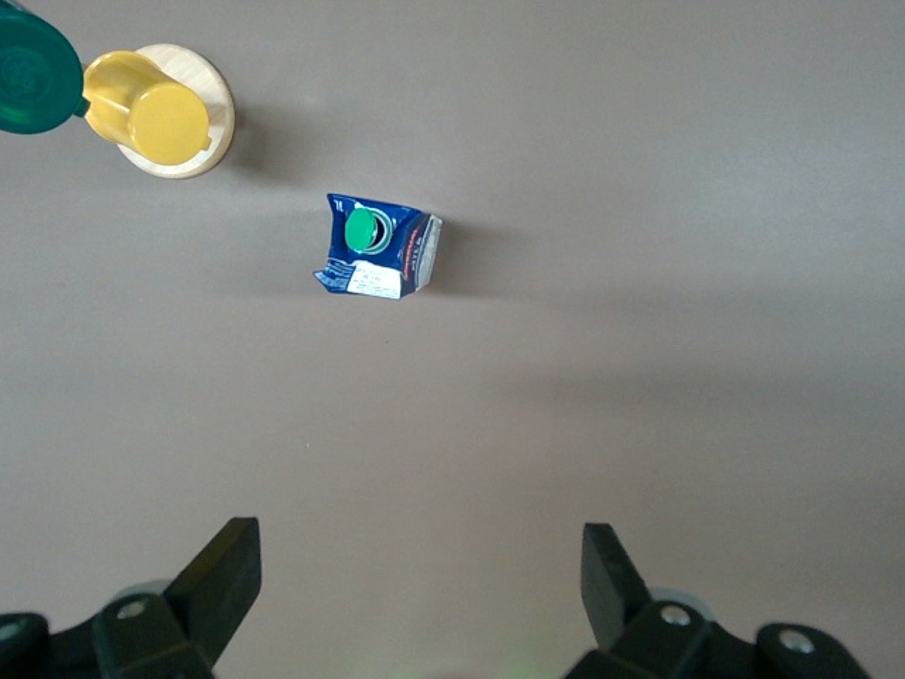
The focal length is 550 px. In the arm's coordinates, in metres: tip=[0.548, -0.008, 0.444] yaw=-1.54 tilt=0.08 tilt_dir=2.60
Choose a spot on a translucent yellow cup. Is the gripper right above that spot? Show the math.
Translucent yellow cup: pixel (146, 112)
Spot straight below the gripper: (465, 338)
Gap right in the picture ≈ -0.239 m
Gap up in the picture ≈ 0.203 m
Picture right, in the arm's axes = (cos(yaw), sin(yaw)) = (cos(-1.54), sin(-1.54)) = (0.031, -1.000)
Picture up, in the arm's axes = (-sin(yaw), cos(yaw)) = (1.000, 0.031)
Move = gap right · picture right + gap up · picture up = -0.239 · (0.031, -1.000) + 0.203 · (1.000, 0.031) = (0.196, 0.245) m
Goal = tip + move = (0.548, -0.008) + (0.196, 0.245) = (0.744, 0.237) m
Length of the move = √(0.196² + 0.245²) = 0.314 m
Lined up (within 0.02 m)? 0.314 ≥ 0.02, so no
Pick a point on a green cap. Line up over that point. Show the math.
Green cap: pixel (43, 84)
Spot straight below the gripper: (465, 338)
Gap right in the picture ≈ -0.234 m
Gap up in the picture ≈ 0.191 m
Picture right, in the arm's axes = (cos(yaw), sin(yaw)) = (cos(-1.54), sin(-1.54)) = (0.031, -1.000)
Picture up, in the arm's axes = (-sin(yaw), cos(yaw)) = (1.000, 0.031)
Move = gap right · picture right + gap up · picture up = -0.234 · (0.031, -1.000) + 0.191 · (1.000, 0.031) = (0.184, 0.240) m
Goal = tip + move = (0.548, -0.008) + (0.184, 0.240) = (0.732, 0.232) m
Length of the move = √(0.184² + 0.240²) = 0.302 m
Lined up already (within 0.02 m)? 0.302 ≥ 0.02, so no
